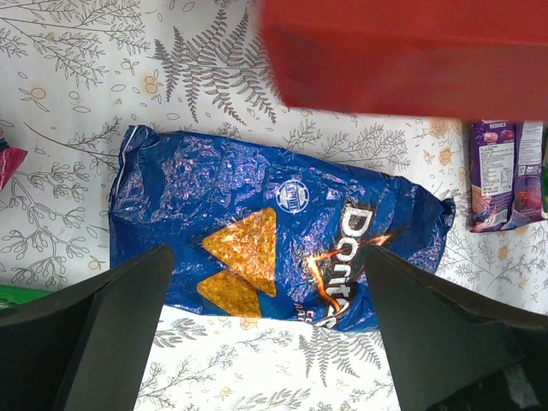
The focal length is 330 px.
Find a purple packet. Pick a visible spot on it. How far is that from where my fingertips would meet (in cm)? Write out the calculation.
Where the fingertips would meet: at (267, 251), depth ≈ 14.9 cm
Purple packet: at (491, 137), depth ≈ 39.1 cm
Ahead = object depth - fingertip depth = 39.1 - 14.9 = 24.2 cm
Right of the fingertips ≈ 26.0 cm
Down from the fingertips ≈ -10.5 cm
Distance = √(ahead² + right² + down²) = √(24.2² + 26.0² + (-10.5)²) = 37.0 cm
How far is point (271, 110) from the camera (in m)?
0.308
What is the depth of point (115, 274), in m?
0.105
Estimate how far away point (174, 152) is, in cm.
24.2
